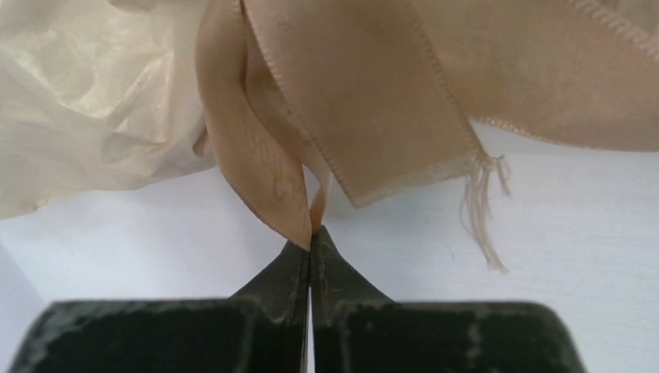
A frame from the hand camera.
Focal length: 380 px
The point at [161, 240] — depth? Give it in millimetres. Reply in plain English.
Close to 231 millimetres.
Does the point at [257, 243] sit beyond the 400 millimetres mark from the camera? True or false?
false
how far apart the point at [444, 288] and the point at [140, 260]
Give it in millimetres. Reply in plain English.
About 212 millimetres, straight-line.
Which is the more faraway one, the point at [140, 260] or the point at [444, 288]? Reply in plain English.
The point at [140, 260] is the farther one.
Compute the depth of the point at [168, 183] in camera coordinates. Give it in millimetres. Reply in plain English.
The depth is 197 millimetres.
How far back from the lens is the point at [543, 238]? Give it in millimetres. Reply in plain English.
Around 118 millimetres.
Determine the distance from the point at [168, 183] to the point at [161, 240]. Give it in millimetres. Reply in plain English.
That's roughly 53 millimetres.
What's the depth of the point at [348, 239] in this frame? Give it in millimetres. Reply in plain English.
I'd say 156 millimetres.
